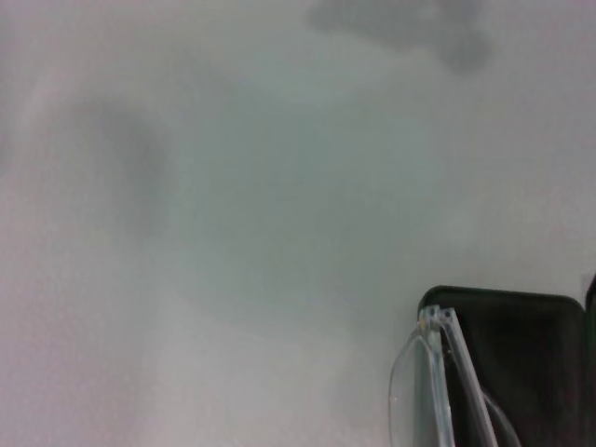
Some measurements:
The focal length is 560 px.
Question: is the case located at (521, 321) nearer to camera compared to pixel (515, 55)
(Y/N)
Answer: Y

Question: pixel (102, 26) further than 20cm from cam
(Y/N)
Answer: Y

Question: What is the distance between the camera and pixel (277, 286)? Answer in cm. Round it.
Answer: Close to 25cm.

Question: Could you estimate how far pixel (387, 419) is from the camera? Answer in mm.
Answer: Estimated at 228mm.

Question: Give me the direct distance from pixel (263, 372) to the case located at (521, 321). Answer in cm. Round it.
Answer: Around 11cm, point to point.

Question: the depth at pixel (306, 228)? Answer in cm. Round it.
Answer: Roughly 26cm from the viewpoint.

